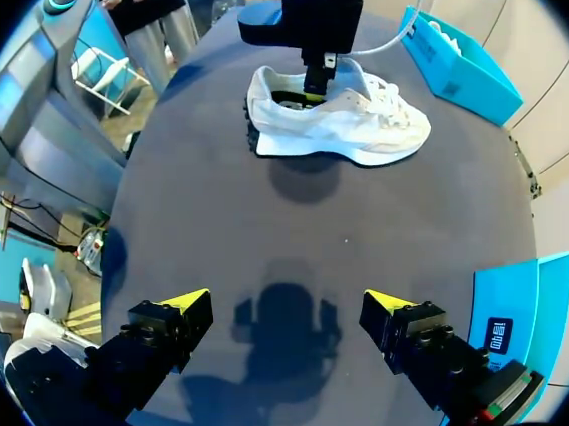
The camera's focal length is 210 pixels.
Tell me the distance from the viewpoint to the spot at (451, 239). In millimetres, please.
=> 258 mm.
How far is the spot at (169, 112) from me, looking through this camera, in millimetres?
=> 356 mm.
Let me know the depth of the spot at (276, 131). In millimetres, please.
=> 256 mm.
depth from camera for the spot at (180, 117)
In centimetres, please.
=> 34.8 cm.
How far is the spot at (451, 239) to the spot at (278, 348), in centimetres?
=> 30.6 cm.
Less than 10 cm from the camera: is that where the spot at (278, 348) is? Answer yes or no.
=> No.
